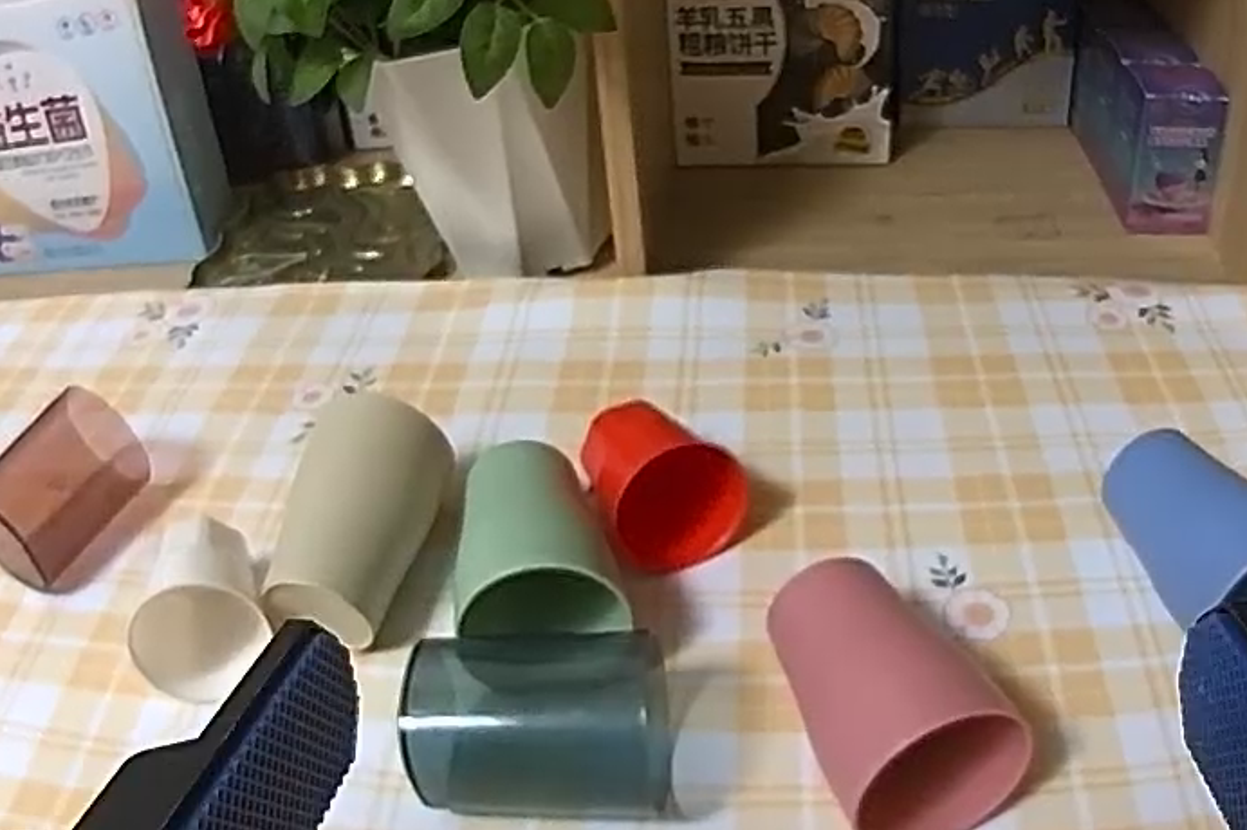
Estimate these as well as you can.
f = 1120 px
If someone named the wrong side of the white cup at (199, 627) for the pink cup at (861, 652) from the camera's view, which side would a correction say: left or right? right
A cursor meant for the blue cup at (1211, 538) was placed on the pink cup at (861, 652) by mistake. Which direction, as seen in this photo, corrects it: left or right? right
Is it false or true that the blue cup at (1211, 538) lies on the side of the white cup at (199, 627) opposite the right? false
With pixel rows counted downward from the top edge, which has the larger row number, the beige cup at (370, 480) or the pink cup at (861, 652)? the pink cup
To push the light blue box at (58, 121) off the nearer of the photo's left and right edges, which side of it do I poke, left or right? right
